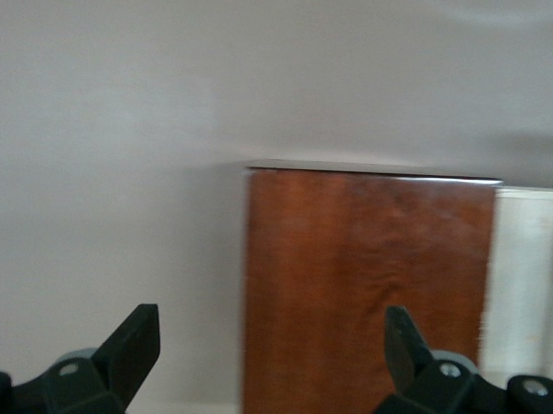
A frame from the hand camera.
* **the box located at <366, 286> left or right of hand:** right
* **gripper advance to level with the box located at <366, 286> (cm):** 23
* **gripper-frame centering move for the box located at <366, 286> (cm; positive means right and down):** 8, 7
